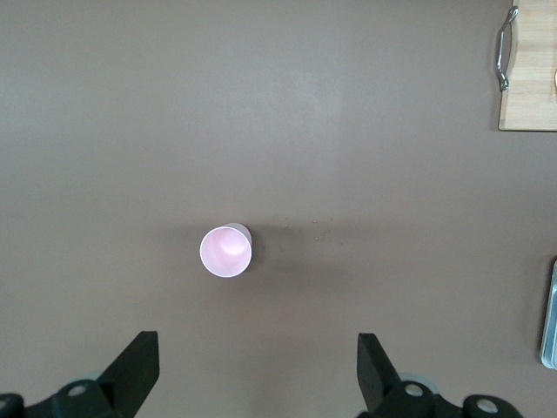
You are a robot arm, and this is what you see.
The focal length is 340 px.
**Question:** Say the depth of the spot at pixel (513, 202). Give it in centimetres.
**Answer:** 55.2

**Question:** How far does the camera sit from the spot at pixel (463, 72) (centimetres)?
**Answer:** 52.1

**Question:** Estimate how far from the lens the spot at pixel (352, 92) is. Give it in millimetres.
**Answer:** 530

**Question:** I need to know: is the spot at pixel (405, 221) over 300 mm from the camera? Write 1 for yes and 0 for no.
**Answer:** 1

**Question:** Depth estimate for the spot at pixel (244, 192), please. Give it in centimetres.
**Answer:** 56.3

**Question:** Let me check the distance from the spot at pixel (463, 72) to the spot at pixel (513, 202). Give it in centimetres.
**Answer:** 22.6

